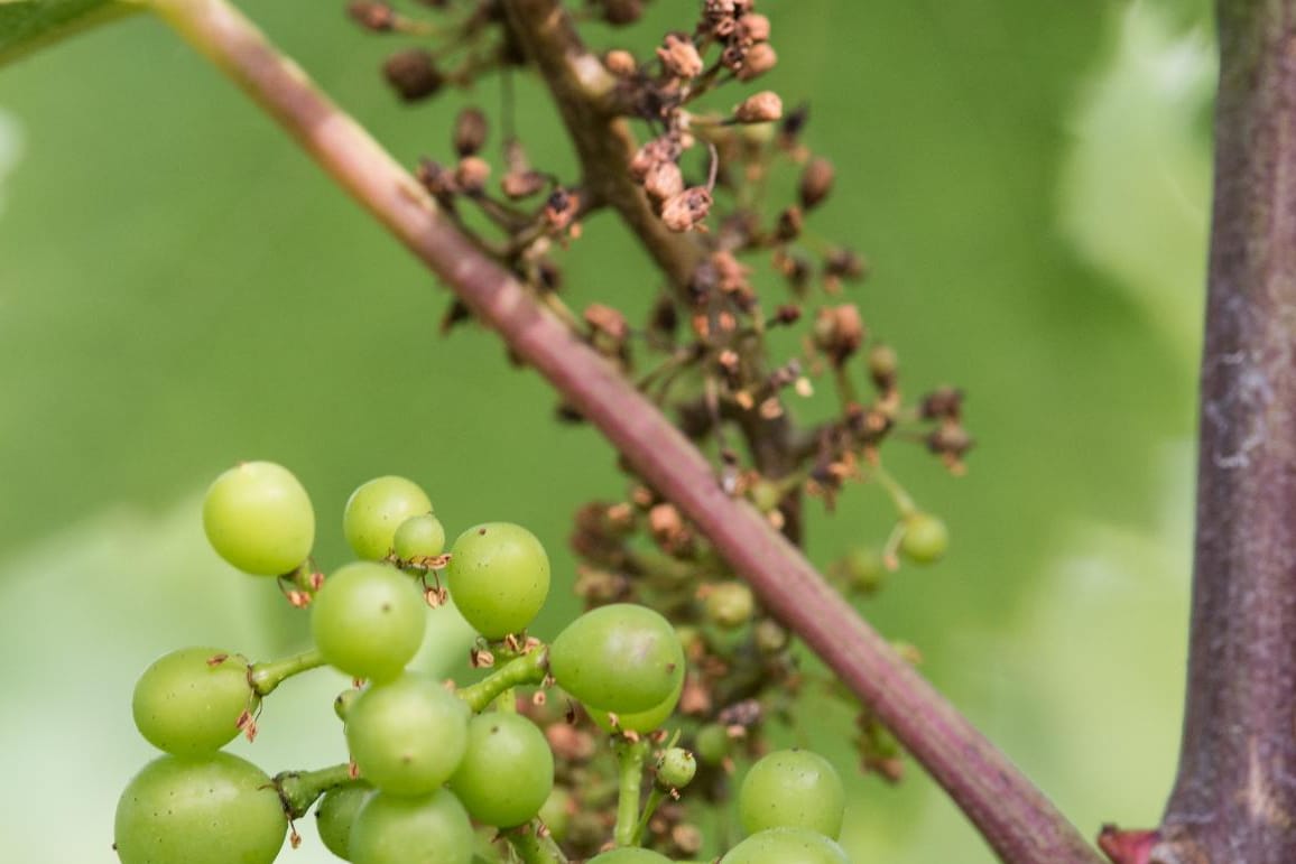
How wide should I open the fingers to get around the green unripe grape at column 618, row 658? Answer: Looks like 1.0 cm.
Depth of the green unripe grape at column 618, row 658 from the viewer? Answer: About 21.4 cm.
